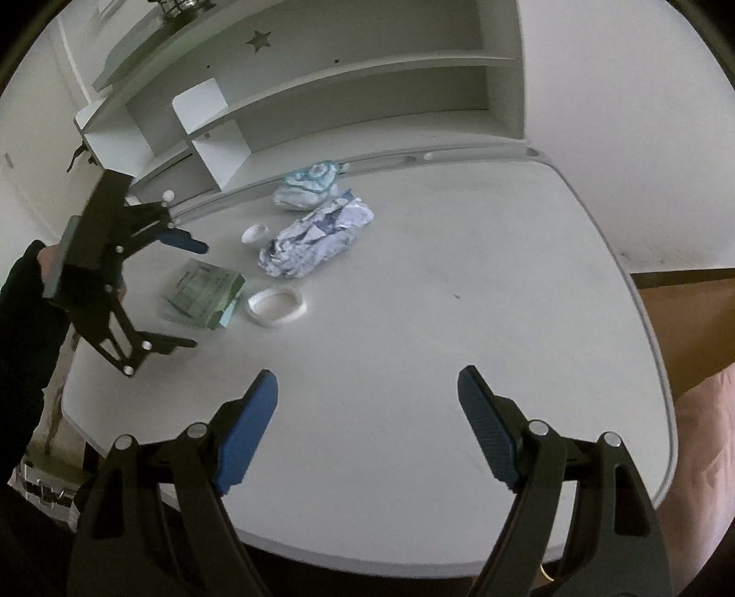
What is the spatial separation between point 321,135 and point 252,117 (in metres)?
0.152

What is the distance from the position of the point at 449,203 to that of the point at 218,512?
0.281 metres

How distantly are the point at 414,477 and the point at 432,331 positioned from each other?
0.096 meters

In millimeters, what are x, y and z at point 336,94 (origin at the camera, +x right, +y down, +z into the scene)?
(-60, -367, 401)

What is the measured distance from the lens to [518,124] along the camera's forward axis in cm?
29.6

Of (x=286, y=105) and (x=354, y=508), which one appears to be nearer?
(x=354, y=508)

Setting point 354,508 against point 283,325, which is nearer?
point 354,508

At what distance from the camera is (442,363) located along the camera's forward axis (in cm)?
17.2

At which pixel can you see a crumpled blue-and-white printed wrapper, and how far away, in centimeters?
(315, 239), 23.0 centimeters

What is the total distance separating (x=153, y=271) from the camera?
1.118 feet

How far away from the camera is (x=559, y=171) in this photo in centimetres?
25.5

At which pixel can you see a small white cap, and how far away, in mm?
(255, 233), 279 mm

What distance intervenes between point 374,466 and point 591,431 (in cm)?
13.6

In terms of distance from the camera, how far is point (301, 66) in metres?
0.355

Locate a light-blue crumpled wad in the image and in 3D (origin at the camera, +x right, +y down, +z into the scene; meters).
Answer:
(310,186), at (-0.063, -0.123, 0.282)

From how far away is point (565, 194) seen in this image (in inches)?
9.10

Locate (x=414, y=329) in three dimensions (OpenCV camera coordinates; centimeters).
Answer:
(3.1, 1.9, 19.1)

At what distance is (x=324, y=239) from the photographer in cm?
22.8

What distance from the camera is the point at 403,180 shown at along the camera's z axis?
0.976ft

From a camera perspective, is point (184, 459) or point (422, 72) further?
point (422, 72)
